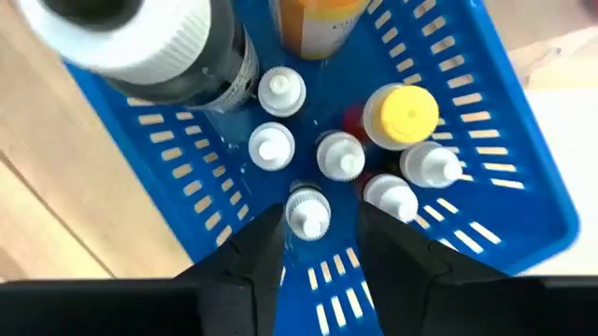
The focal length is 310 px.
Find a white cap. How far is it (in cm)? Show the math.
Position in the image: (271, 139)
Opposite edges: (271, 122), (271, 170)
Size in pixels = 170 - 122 = 48 px
Physical size ~ 1.7 cm
Depth = focal length * physical size / size in pixels = 310 * 1.7 / 48 = 11.0 cm
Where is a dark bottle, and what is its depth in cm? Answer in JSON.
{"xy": [169, 49], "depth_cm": 5.2}
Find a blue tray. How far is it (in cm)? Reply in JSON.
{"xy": [424, 43], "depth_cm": 11.1}
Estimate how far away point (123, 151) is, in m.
0.091
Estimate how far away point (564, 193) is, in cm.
9.4
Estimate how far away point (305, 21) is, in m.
0.085
